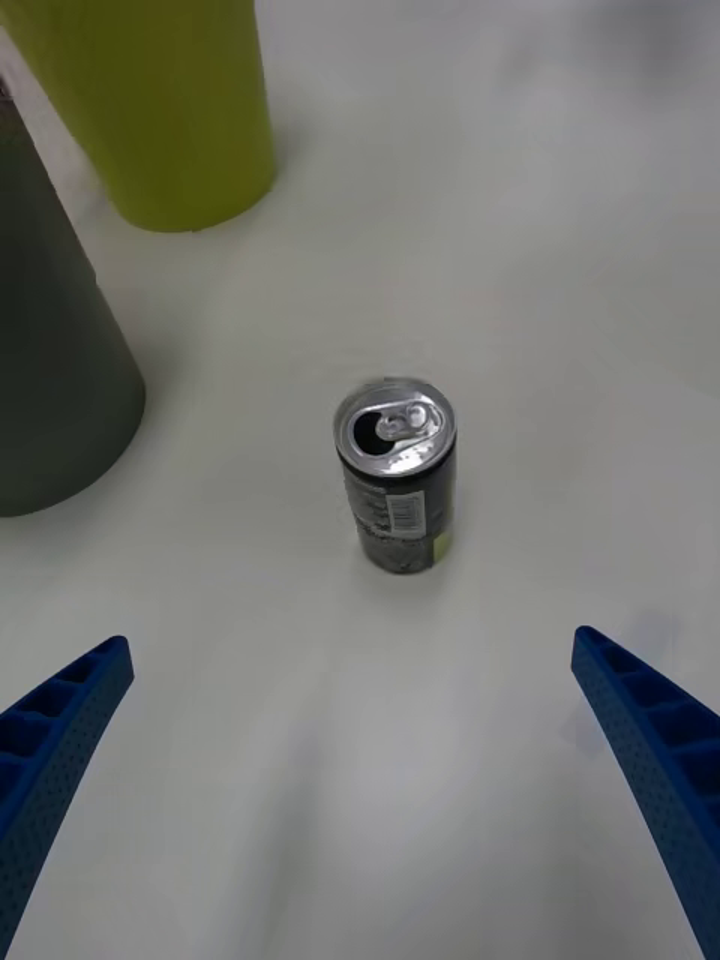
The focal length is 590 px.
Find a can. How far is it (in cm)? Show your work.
Location: (398, 455)
Endpoints: (344, 475), (455, 475)
Apparent span = 455 - 344 = 111 px
Physical span ≈ 5.0 cm
Depth = focal length · physical span / apparent span = 590 · 5.0 / 111 = 26.6 cm
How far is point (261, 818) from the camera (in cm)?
27.2
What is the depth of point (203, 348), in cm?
43.7
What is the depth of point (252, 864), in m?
0.263
